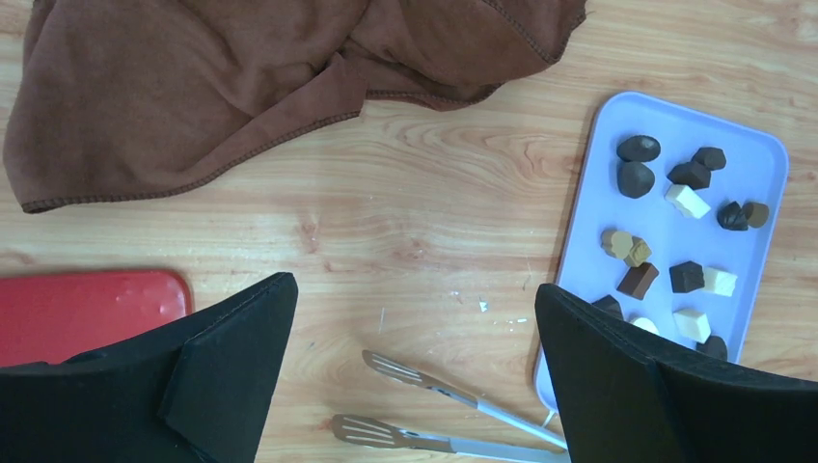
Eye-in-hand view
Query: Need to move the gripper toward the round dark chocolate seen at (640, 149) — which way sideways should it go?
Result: Right
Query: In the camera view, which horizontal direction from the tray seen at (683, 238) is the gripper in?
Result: Left
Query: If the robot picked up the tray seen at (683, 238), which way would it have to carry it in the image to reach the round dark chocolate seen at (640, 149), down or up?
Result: Up
